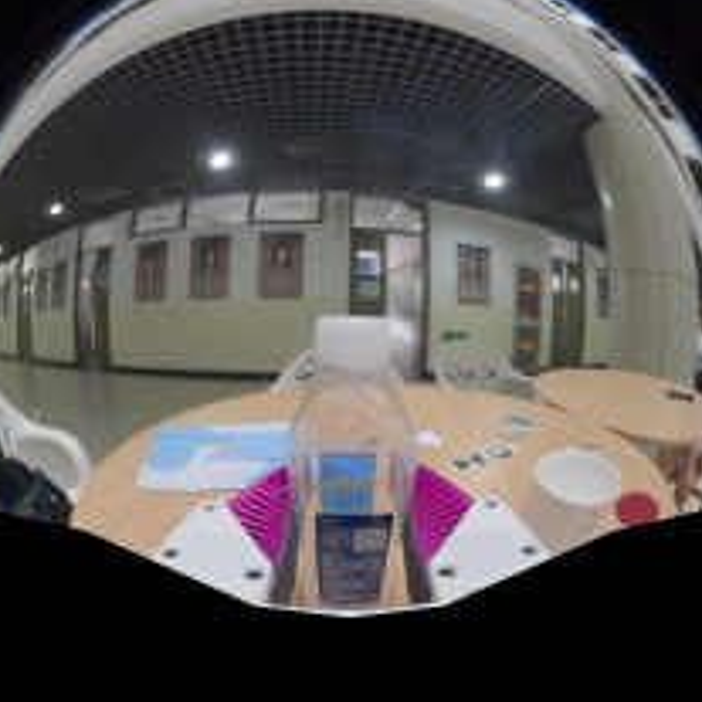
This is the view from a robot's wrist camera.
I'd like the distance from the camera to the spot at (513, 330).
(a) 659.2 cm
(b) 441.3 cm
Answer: (b)
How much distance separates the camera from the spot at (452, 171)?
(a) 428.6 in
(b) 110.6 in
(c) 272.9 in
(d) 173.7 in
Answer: (b)
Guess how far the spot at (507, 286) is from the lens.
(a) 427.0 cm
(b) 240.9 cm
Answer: (a)
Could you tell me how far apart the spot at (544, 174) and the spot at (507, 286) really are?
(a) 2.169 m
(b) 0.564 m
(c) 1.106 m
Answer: (a)
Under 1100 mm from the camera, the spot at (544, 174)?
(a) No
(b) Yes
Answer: (a)
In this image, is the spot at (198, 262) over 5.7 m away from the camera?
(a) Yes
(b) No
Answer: (b)
